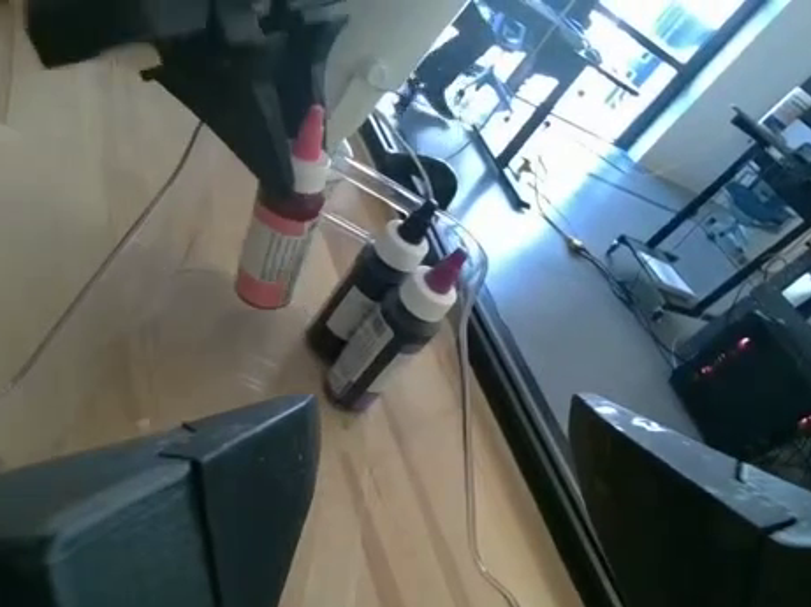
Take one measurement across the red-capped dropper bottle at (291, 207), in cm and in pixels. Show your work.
Actual span ≈ 3.2 cm
Endpoints: (258, 197), (318, 216)
Span in the image = √((318 - 258)² + (216 - 197)²) = 63 px
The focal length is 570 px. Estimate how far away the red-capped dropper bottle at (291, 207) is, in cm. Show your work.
Depth = focal length × actual span / span in the image = 570 × 3.2 / 63 = 29.0 cm
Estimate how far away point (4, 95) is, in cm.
35.7
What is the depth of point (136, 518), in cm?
5.0
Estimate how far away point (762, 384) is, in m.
2.556
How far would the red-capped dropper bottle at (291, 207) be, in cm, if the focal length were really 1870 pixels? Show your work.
Depth = focal length × actual span / span in the image = 1870 × 3.2 / 63 = 95.0 cm
